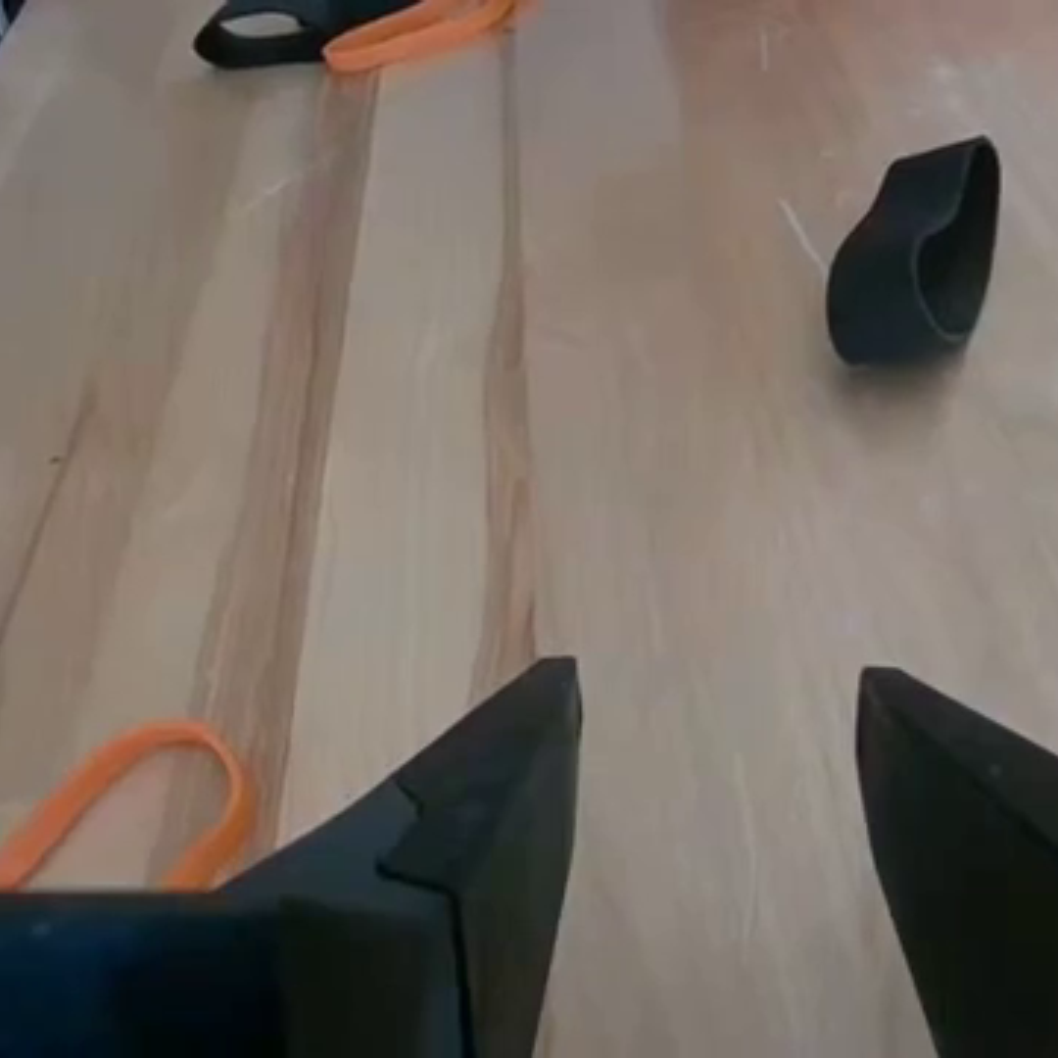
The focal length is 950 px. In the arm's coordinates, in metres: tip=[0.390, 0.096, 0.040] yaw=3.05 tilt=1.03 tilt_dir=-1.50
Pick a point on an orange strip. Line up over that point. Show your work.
Orange strip: pixel (39, 836)
Going straight down, the gripper lands at: (786, 837)
Error right in the picture ≈ -0.134 m
Error up in the picture ≈ 0.008 m
Picture right, in the arm's axes = (cos(yaw), sin(yaw)) = (cos(3.05), sin(3.05)) = (-0.996, 0.091)
Picture up, in the arm's axes = (-sin(yaw), cos(yaw)) = (-0.091, -0.996)
Move = error right * picture right + error up * picture up = -0.134 * (-0.996, 0.091) + 0.008 * (-0.091, -0.996) = (0.133, -0.020) m
Target = tip + move = (0.390, 0.096) + (0.133, -0.020) = (0.523, 0.076) m
Distance to move = sqrt(0.133^2 + (-0.020)^2) = 0.134 m
Lined up before moving (within 0.02 m)? 0.134 >= 0.02, so no
